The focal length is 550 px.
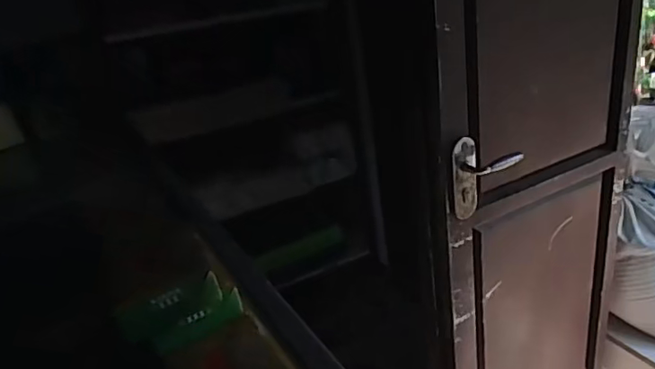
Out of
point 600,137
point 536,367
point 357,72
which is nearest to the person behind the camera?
point 600,137

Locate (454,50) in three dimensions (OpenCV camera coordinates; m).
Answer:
(0.192, -0.201, 0.811)

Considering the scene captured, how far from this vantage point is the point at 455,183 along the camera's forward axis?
88.9 centimetres

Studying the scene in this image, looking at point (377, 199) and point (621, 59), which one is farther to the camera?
point (377, 199)

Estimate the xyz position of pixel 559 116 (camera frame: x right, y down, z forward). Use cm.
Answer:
(43.3, -12.7, 98.1)

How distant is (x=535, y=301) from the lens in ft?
3.66

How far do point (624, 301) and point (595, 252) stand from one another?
0.711 feet

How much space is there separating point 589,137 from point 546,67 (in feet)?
0.58

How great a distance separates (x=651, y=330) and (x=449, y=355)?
559mm

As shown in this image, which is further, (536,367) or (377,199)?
(377,199)

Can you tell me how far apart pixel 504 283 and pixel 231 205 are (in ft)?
3.51

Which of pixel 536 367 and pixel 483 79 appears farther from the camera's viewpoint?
pixel 536 367

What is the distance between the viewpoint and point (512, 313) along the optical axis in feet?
3.58

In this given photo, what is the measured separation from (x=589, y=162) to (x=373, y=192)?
1.08 meters

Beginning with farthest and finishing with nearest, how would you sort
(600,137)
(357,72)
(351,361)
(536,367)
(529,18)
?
(351,361), (357,72), (536,367), (600,137), (529,18)

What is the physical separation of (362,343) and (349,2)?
50.06 inches

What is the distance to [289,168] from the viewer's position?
1.97 metres

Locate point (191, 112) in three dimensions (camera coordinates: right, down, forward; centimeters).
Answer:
(-40.7, -21.9, 172.7)

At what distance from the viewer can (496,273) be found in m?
1.03

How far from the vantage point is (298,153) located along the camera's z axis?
6.501 feet

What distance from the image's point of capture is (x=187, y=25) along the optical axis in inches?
66.11

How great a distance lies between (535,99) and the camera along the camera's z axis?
0.96 metres

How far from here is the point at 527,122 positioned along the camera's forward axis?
971mm
